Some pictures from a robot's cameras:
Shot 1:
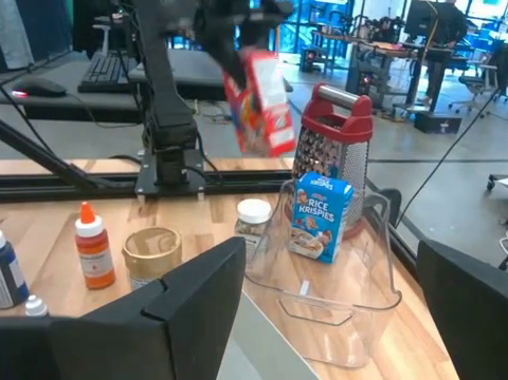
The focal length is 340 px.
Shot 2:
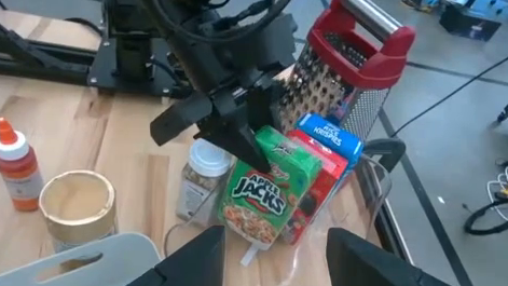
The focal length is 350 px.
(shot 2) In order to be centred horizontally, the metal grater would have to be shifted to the left.
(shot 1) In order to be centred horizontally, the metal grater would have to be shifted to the left.
